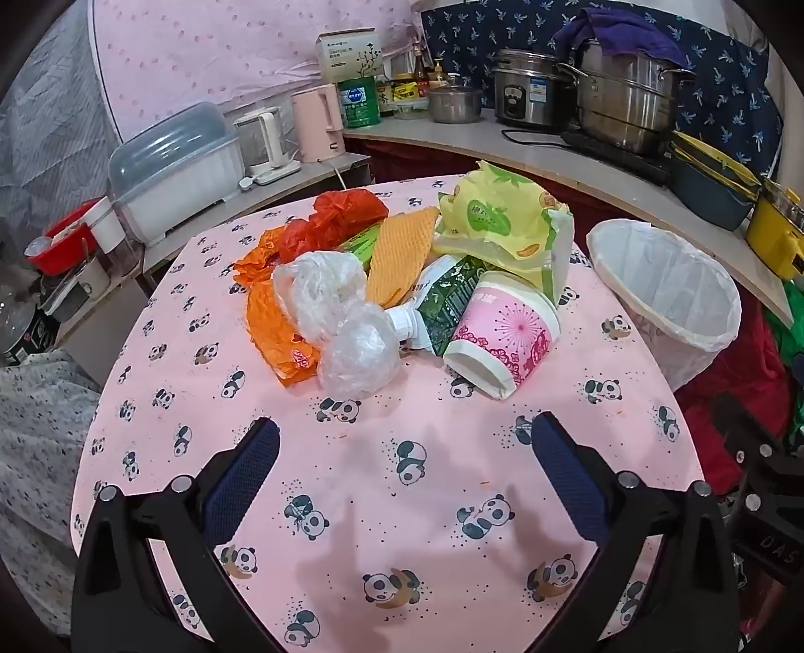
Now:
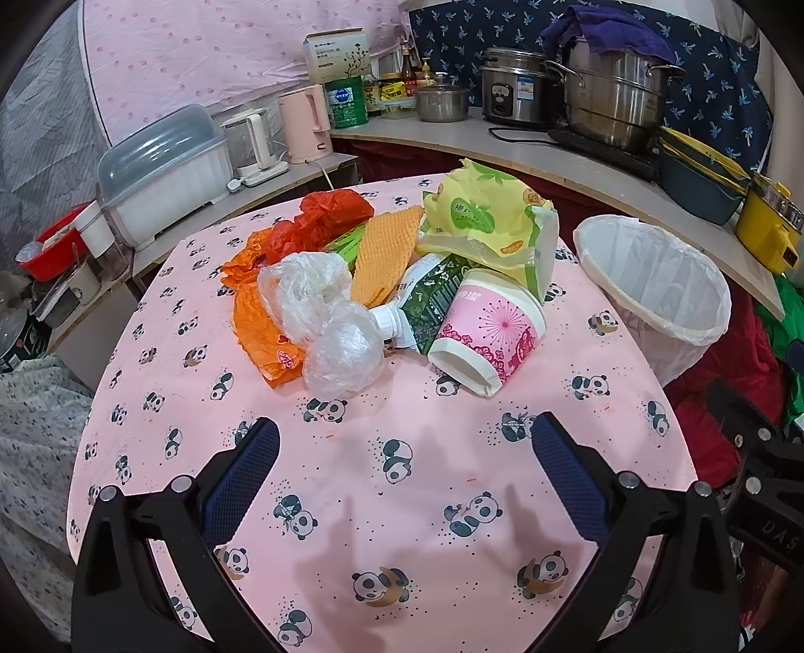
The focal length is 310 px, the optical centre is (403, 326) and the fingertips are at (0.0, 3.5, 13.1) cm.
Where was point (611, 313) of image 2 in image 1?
[624, 317]
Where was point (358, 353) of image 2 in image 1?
[374, 354]
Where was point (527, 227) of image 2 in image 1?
[544, 231]
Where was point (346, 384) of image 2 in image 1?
[362, 384]
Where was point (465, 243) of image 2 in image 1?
[481, 245]
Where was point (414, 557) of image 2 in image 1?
[419, 559]
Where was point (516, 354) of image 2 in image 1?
[531, 357]
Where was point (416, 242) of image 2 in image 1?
[432, 243]
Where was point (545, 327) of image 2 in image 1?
[559, 330]
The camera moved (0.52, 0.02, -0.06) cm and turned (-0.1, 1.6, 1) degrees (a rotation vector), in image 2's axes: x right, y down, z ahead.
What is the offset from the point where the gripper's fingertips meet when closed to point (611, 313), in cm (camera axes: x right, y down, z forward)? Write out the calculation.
Same point in image 1: (624, 317)
Lens distortion: too large to triangulate
Depth by eye ≈ 26.5 cm
Right of the camera ≈ 21.4 cm
Down from the camera ≈ -1.3 cm
Offset = (right, down, depth) − fingertips = (21.4, -1.3, 26.5) − (0.0, 3.5, 13.1) = (21.4, -4.8, 13.4) cm
Between the fingers? no
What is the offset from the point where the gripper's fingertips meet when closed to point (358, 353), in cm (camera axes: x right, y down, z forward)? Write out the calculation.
Same point in image 1: (374, 354)
Lens distortion: small
Corrected for the turn = (374, 354) rotated by (0.1, -1.6, -1) degrees = (366, 354)
Disparity in x = 366 − 358 = 8 px, too small to triangulate
Depth by eye ≈ 20.0 cm
Right of the camera = (x − centre x) × depth ÷ focal length = (358 − 403) × 20.0 ÷ 310 = -2.9 cm
Down from the camera = (y − centre y) × depth ÷ focal length = (353 − 326) × 20.0 ÷ 310 = 1.7 cm
Offset = (right, down, depth) − fingertips = (-2.9, 1.7, 20.0) − (0.0, 3.5, 13.1) = (-2.9, -1.8, 6.9) cm
Between the fingers? no
